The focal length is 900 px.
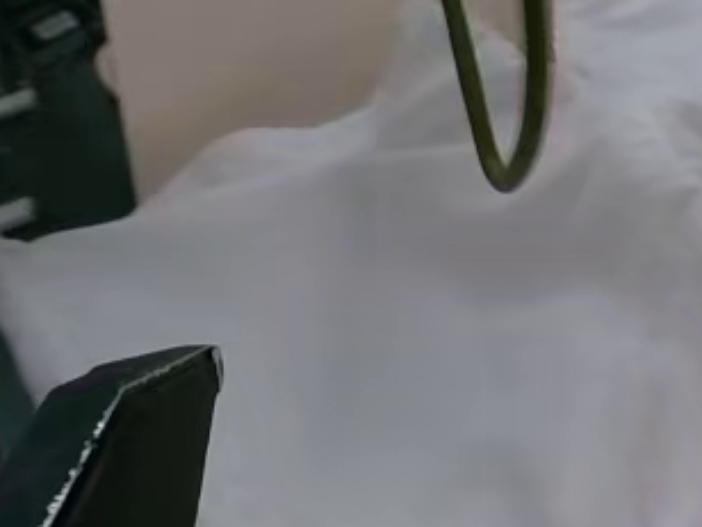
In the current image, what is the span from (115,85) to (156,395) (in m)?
0.454

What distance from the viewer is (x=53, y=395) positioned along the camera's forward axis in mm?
77

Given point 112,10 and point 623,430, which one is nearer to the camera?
point 623,430

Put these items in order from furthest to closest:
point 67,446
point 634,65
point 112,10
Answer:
point 112,10 > point 634,65 > point 67,446

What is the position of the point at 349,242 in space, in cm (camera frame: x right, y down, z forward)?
(0.0, -0.8, 34.4)

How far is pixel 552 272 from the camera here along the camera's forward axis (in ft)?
0.995

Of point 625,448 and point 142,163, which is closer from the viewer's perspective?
point 625,448

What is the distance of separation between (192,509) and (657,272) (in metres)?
0.229

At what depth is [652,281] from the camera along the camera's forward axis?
285mm

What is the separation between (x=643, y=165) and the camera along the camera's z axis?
31.5cm

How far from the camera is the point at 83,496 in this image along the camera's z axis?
65 millimetres

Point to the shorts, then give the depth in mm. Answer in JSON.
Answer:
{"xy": [520, 457], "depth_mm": 261}

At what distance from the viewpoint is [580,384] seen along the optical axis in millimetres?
270

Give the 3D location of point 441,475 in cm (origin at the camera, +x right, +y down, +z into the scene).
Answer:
(2.7, 6.3, 26.6)

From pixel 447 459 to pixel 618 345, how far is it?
6.4 centimetres

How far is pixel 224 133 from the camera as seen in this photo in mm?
441

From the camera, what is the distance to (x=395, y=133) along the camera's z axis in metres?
0.379
